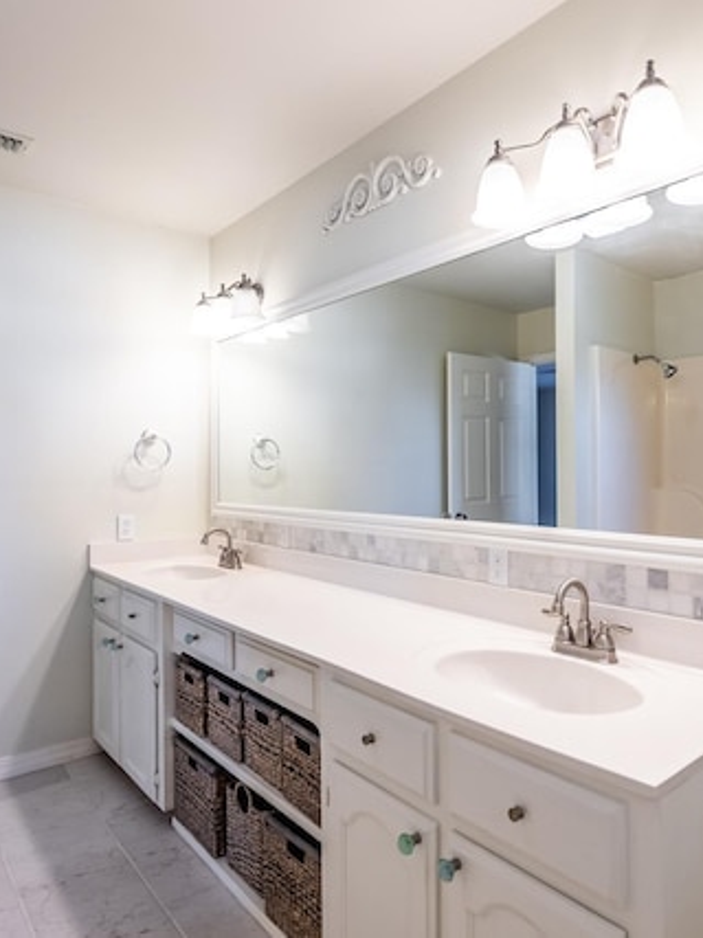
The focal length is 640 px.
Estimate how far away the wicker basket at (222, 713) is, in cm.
183.9
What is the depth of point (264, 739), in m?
1.684
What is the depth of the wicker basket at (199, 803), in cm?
196.2
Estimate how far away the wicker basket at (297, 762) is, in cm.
154.2
